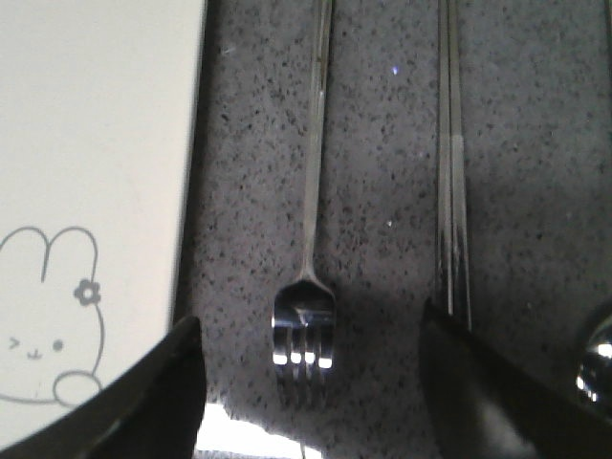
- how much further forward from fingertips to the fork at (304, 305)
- about 6.0 cm
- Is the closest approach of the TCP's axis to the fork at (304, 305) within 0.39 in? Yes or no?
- no
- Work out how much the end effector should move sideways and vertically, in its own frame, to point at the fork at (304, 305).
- left by 0.3 cm and down by 2.4 cm
